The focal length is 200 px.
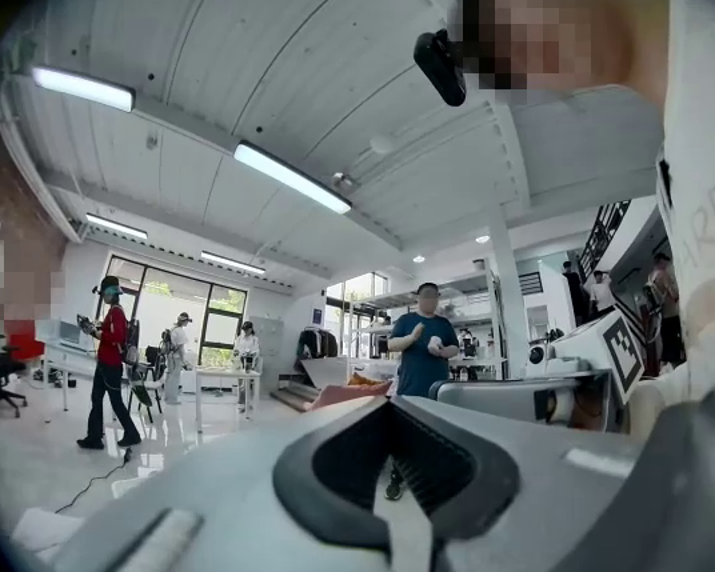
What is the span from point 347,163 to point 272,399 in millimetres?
4580

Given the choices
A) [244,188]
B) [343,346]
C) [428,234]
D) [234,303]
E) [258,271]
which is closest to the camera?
[244,188]

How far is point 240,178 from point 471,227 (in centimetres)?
291.4

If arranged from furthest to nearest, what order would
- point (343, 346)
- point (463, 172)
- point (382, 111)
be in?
point (343, 346) > point (463, 172) > point (382, 111)

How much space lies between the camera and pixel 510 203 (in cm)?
204.3

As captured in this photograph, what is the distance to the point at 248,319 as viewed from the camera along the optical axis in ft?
15.113

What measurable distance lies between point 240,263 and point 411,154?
10.705ft

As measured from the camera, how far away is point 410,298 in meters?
2.659

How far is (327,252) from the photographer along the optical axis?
12.392ft

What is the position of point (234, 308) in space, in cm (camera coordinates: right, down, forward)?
(-319.2, 55.2, 487.6)

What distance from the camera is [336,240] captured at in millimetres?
3359

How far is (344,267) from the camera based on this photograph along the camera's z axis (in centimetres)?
435.5

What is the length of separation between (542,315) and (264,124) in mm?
9020

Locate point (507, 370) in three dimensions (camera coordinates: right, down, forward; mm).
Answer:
(1556, 883, 1659)

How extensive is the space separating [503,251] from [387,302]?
1.715 m

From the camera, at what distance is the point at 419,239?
2.985 m

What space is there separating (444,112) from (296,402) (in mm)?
4689

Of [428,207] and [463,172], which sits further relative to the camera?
[428,207]

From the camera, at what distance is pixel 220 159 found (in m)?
1.794

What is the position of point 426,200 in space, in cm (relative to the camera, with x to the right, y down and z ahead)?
(82.3, -106.6, 229.4)

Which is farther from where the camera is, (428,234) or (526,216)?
(428,234)

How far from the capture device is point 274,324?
16.357 feet

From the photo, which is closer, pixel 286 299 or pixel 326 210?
pixel 326 210
